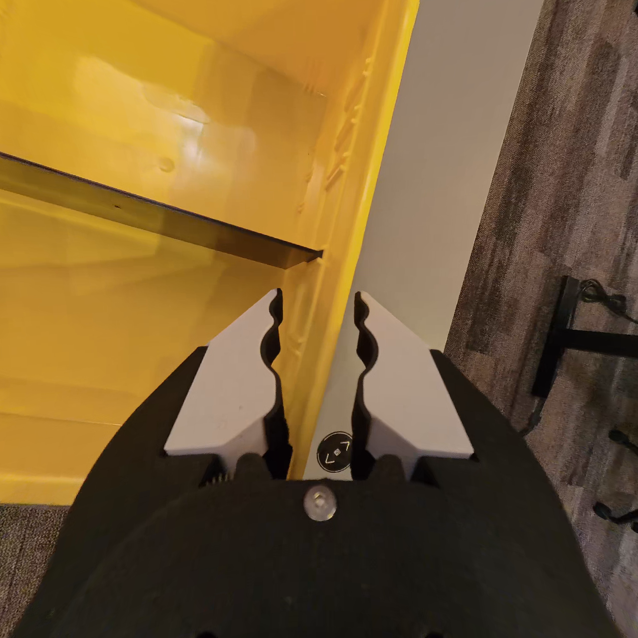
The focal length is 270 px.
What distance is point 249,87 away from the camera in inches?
7.33

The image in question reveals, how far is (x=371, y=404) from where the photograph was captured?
0.240 feet

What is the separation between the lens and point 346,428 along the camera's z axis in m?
0.225

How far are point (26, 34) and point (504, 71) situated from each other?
35.4 cm

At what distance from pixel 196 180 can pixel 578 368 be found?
5.804 ft

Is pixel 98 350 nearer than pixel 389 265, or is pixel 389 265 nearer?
pixel 98 350

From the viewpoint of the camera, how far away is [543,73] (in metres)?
1.113

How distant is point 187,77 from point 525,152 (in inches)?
56.75

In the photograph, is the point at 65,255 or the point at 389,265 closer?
the point at 65,255

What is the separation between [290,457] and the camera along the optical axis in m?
0.128

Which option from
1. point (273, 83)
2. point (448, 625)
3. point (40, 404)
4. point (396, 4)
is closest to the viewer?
point (448, 625)

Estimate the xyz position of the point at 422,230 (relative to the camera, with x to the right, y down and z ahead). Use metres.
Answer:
(0.090, -0.077, 0.232)

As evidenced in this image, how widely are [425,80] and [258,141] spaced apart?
15.4 cm

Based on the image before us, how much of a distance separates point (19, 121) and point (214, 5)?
132mm

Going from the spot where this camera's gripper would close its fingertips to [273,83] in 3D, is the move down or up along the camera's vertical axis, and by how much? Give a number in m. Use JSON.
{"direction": "up", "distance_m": 0.152}

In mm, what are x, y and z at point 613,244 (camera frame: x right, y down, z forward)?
(1430, -363, 1298)

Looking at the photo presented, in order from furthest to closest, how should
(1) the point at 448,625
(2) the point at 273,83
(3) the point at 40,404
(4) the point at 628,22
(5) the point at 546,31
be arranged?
(4) the point at 628,22
(5) the point at 546,31
(2) the point at 273,83
(3) the point at 40,404
(1) the point at 448,625

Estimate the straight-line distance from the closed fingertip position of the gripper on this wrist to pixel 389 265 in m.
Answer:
0.099

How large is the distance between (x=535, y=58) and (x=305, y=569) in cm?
177.2

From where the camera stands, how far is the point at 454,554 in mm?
44

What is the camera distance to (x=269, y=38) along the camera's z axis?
169mm

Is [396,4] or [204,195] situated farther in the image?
[204,195]

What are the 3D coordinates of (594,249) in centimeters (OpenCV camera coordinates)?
(130.2, -33.1, 126.5)

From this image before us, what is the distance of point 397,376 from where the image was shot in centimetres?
8.2

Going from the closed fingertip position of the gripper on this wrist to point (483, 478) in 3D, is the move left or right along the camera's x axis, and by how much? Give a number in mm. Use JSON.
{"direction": "right", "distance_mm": 35}

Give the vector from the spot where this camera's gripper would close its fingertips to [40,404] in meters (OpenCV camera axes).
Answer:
(-0.168, 0.067, 0.009)

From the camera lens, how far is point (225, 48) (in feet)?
0.591
